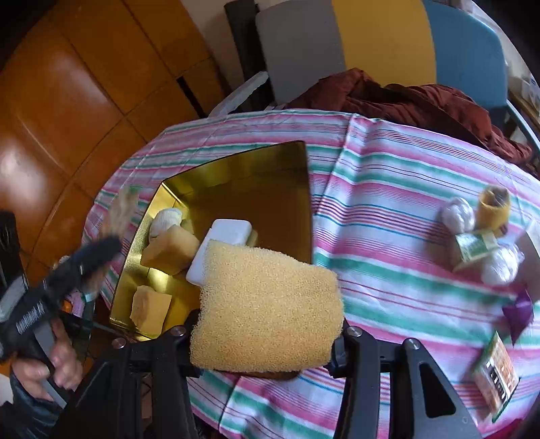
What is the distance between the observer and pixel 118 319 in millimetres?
234

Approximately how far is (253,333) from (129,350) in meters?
0.052

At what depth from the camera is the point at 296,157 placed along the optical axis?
0.281 metres

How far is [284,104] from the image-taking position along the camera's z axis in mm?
865

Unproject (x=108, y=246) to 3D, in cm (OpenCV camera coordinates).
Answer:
(-11.2, 0.7, 11.7)

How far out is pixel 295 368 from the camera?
0.068 meters

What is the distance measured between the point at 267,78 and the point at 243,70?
211mm

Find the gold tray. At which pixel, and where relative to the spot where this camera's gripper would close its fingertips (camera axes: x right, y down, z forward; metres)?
(270, 176), offset (0.006, -0.131, 0.189)

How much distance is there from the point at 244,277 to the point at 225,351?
3.1cm

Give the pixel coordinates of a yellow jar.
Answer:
(494,208)

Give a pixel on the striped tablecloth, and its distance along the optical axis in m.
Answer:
(387, 202), 0.226 m

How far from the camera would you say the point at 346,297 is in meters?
0.192

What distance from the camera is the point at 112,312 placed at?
8.99 inches

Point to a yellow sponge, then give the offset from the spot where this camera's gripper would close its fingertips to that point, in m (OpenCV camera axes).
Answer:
(266,304), offset (-0.001, -0.010, -0.052)

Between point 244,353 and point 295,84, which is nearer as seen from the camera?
point 244,353

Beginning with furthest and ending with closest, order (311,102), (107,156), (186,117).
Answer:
(186,117) > (107,156) > (311,102)

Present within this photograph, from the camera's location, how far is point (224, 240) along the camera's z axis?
0.257 metres

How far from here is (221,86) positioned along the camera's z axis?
1.118m

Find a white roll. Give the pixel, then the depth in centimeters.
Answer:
(165, 217), 30.4 centimeters

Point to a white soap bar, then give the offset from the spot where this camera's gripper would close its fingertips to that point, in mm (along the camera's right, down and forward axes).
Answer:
[233,231], offset (-42, -42, 131)

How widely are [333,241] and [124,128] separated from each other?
3.391ft

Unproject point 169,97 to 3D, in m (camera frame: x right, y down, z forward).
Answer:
(-0.523, -0.758, 0.863)
